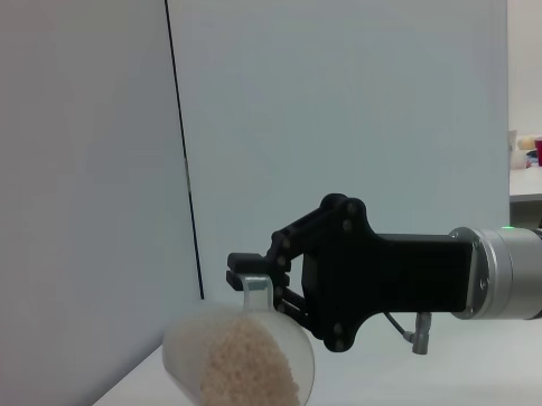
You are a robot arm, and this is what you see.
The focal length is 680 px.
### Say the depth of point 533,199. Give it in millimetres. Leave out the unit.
1686

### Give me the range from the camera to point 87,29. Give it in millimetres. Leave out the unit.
689

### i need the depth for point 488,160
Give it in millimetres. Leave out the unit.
794

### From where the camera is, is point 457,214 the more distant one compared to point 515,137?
No.

